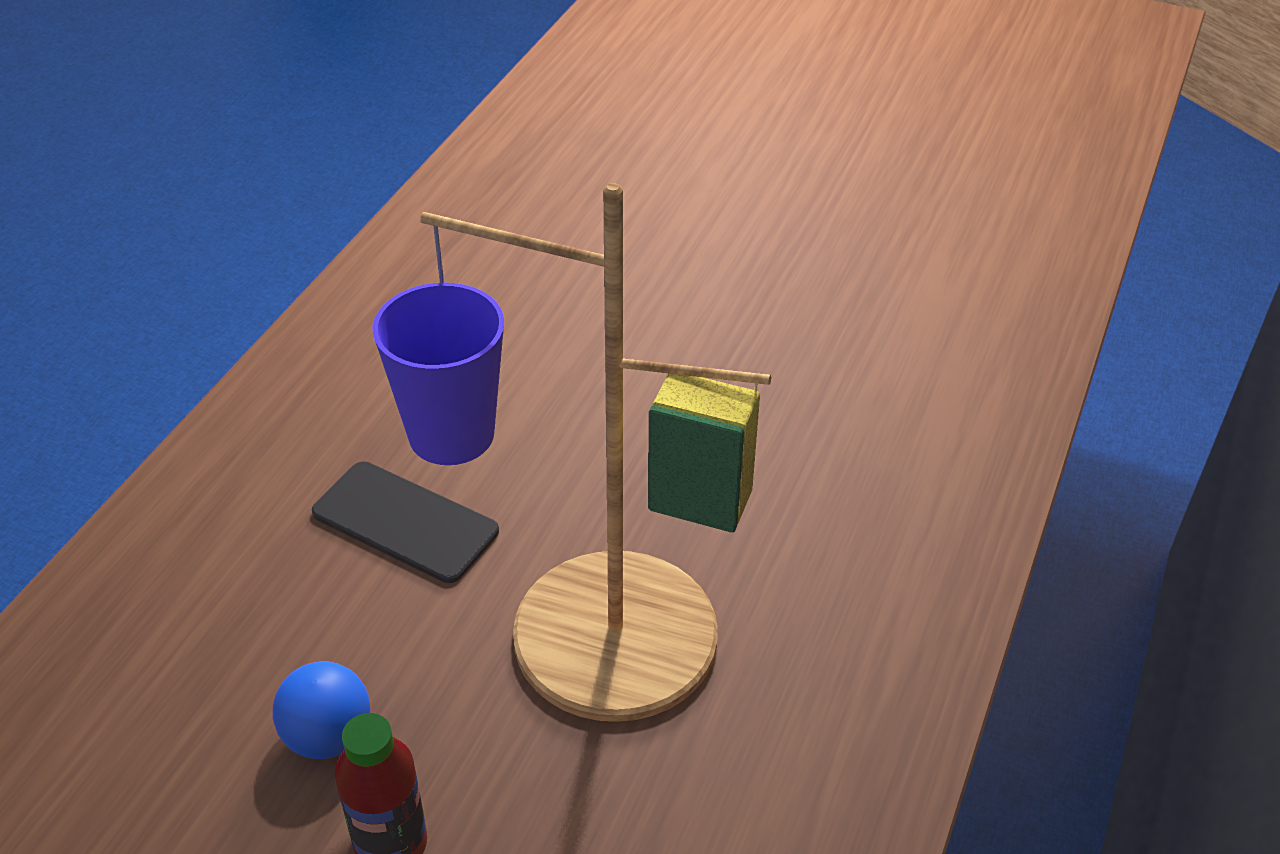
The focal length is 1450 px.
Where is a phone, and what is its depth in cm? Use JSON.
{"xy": [406, 521], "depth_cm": 117.0}
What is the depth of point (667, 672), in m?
1.06
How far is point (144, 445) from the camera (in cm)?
255.3
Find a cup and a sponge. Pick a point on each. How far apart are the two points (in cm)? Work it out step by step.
Cup: pixel (444, 393), depth ≈ 86.6 cm
Sponge: pixel (702, 450), depth ≈ 87.3 cm
Difference in the image plane ≈ 15.8 cm
Depth difference = 87.3 - 86.6 = 0.7 cm
Straight-line distance = √(difference in the image plane² + depth difference²) = √(15.8² + 0.7²) = 15.8 cm
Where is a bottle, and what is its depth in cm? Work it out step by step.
Location: (379, 789)
Opposite edges: (339, 794), (416, 778)
Apparent span = √((416 - 339)² + (794 - 778)²) = 79 px
True span ≈ 4.8 cm
Depth = focal length × true span / apparent span = 1450 × 4.8 / 79 = 88.1 cm
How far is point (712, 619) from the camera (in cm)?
109.5
